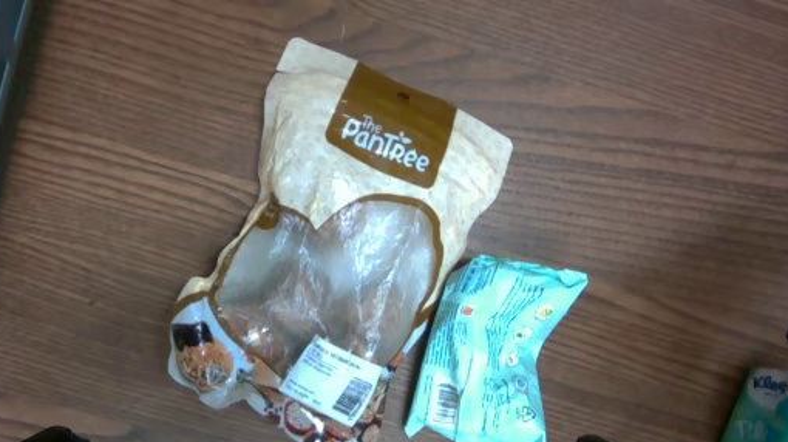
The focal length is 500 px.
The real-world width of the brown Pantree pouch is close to 11.9 centimeters.
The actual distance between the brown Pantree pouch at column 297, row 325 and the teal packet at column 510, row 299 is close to 12.2 centimeters.
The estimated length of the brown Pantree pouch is 21.1 centimeters.
